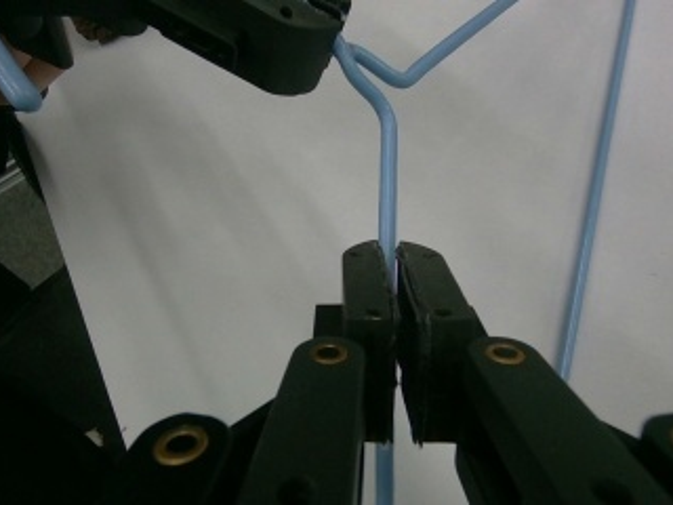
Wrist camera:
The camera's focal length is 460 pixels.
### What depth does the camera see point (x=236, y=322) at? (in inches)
7.2 inches.

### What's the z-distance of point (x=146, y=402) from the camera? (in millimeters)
176 millimeters.

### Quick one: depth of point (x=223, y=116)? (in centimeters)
23.7 centimeters.

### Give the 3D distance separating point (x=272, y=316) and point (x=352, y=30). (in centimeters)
16.3 centimeters.

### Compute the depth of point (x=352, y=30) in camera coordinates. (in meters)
0.246 meters.

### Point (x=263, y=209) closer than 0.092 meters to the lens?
No.

